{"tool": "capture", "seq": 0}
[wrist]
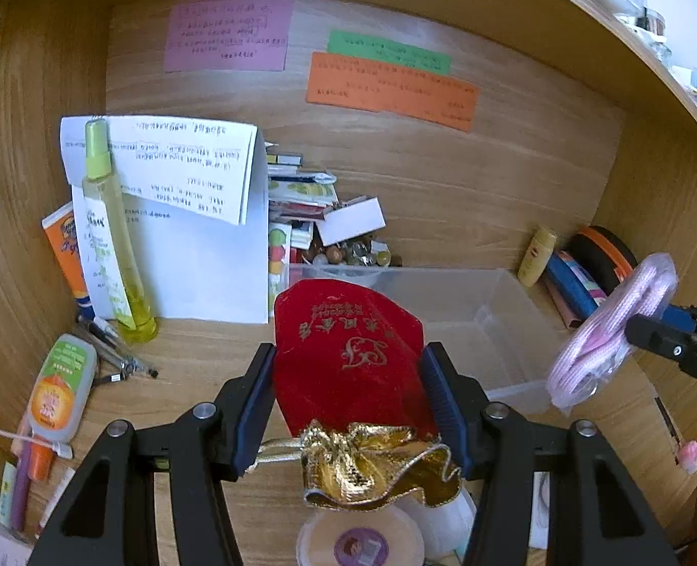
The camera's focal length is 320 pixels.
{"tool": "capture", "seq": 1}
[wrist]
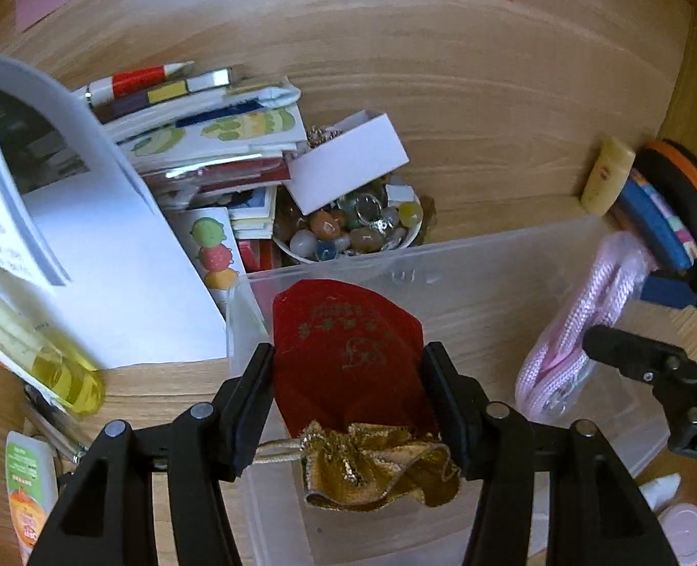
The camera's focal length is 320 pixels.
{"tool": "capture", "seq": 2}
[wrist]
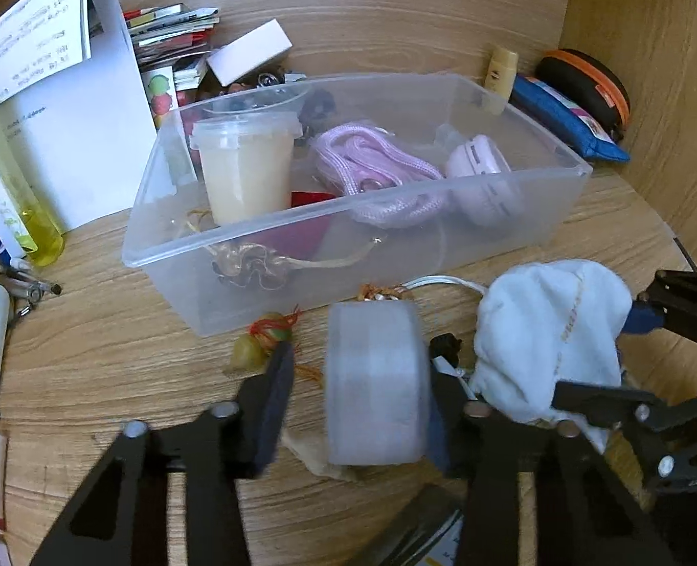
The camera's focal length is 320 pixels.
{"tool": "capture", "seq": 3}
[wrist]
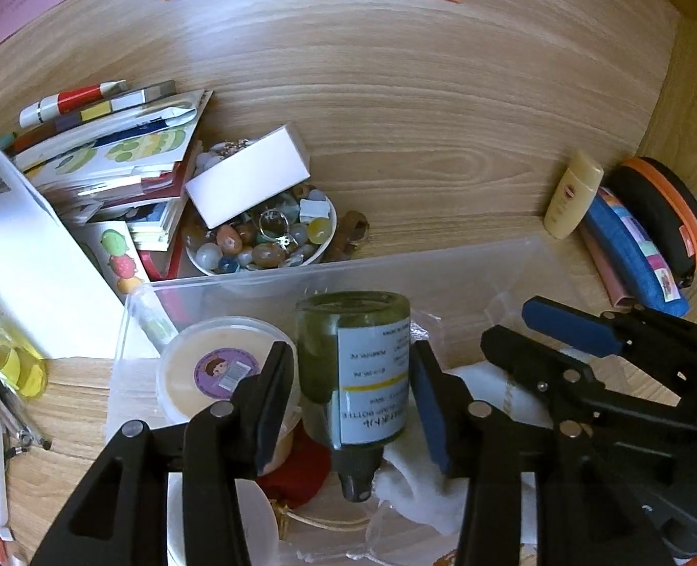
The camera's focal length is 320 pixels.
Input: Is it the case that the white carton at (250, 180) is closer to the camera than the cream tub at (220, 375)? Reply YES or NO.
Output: NO
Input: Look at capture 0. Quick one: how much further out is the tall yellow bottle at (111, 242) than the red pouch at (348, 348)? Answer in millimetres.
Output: roughly 102 millimetres
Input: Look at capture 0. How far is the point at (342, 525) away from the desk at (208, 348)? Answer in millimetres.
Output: roughly 217 millimetres
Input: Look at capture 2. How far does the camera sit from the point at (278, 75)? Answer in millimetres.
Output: roughly 246 millimetres
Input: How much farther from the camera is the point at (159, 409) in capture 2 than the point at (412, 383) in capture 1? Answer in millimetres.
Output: 33 millimetres
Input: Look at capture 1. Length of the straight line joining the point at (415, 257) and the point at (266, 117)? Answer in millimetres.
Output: roughly 103 millimetres
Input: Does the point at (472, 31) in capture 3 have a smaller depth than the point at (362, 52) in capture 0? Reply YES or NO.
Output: YES
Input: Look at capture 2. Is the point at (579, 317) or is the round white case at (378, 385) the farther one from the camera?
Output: the point at (579, 317)
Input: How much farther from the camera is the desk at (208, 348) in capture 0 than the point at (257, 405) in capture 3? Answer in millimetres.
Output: 207 millimetres
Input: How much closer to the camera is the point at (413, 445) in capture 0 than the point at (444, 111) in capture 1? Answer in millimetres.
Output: 147 millimetres
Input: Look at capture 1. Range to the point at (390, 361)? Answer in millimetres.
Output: roughly 101 millimetres
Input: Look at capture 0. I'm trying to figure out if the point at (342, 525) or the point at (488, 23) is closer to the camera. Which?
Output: the point at (342, 525)
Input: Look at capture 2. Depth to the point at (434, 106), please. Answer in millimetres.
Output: roughly 253 millimetres
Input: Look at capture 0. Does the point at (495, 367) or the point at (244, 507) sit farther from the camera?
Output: the point at (495, 367)
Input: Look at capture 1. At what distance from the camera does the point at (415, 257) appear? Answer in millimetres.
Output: roughly 162 millimetres
